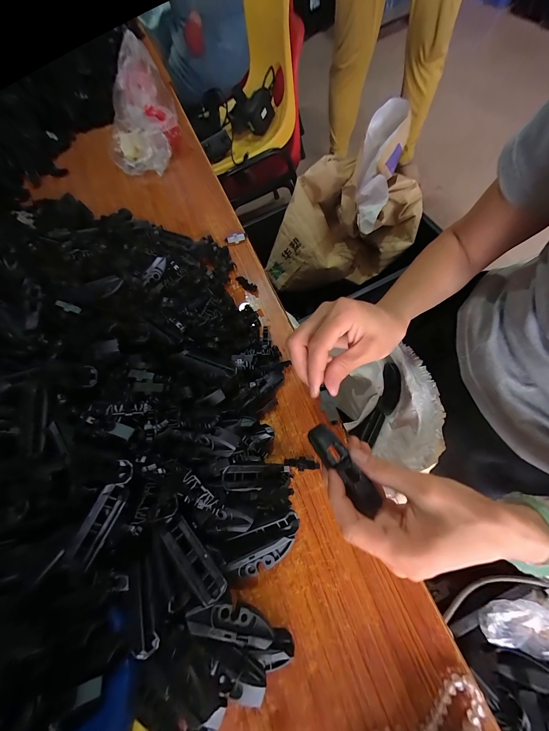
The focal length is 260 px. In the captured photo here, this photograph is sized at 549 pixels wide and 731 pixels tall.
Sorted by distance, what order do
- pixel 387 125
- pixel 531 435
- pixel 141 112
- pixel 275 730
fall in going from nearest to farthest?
pixel 275 730
pixel 531 435
pixel 141 112
pixel 387 125

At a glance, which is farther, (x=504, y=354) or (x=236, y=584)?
(x=504, y=354)

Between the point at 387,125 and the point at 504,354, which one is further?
the point at 387,125

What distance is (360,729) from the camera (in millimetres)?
193

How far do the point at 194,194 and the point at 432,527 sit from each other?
557mm

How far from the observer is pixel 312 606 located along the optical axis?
22.2 cm

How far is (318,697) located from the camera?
0.200m

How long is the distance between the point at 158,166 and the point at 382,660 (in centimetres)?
72.3

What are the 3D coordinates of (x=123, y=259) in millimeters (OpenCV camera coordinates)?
(-197, -138, 333)

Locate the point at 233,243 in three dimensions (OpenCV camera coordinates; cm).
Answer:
(-6.2, -18.6, 38.9)

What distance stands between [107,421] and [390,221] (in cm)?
88.4

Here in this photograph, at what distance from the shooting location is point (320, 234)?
2.475 ft

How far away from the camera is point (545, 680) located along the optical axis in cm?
39.3

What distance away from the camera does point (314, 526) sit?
0.799ft

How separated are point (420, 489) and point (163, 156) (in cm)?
64.3

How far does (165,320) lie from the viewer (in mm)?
304

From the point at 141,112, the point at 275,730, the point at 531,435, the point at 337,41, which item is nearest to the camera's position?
the point at 275,730

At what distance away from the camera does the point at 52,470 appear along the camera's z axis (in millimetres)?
240

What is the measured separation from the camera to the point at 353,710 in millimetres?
198

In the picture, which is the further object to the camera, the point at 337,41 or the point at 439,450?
the point at 337,41

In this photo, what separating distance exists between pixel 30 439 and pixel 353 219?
0.795 metres

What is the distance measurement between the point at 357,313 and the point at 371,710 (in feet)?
1.005

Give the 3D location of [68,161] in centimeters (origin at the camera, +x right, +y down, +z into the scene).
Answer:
(-44.2, -43.7, 54.9)
